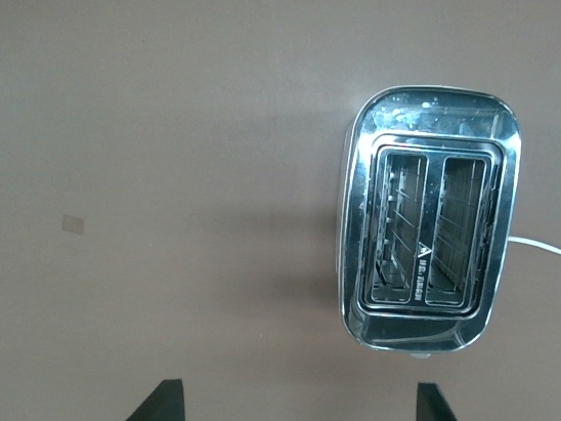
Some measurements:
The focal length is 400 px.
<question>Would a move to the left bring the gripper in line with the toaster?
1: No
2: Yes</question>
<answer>1</answer>
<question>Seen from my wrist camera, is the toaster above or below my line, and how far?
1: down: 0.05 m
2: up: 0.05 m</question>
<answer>2</answer>
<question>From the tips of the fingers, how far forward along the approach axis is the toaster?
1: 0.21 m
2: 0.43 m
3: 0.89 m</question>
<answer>1</answer>
